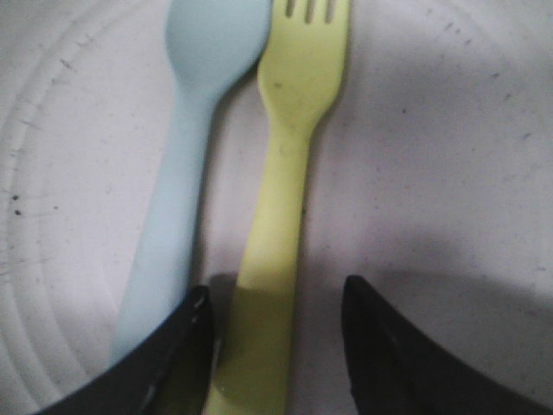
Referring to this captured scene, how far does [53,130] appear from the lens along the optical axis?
0.137 meters

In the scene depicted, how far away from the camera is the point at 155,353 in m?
0.080

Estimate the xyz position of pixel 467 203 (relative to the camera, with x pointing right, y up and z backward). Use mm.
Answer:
(59, -2, -131)

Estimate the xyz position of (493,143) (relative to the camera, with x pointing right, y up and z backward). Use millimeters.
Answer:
(68, 16, -132)

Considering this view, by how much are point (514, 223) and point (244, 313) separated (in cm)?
8.5

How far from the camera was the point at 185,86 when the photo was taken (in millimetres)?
136

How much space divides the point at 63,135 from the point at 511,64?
143 millimetres

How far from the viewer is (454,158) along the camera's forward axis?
132mm

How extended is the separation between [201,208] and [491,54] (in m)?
0.102

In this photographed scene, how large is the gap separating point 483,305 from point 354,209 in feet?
0.155

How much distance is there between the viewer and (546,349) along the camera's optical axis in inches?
4.92

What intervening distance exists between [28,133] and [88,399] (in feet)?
0.321

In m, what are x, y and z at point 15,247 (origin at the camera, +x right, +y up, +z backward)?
(-0.079, -0.015, -0.130)

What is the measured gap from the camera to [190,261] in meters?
0.129

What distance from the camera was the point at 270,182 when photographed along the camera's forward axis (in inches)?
5.01

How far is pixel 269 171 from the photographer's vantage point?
0.128 metres

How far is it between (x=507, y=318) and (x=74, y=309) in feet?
0.424

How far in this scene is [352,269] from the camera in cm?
13.0
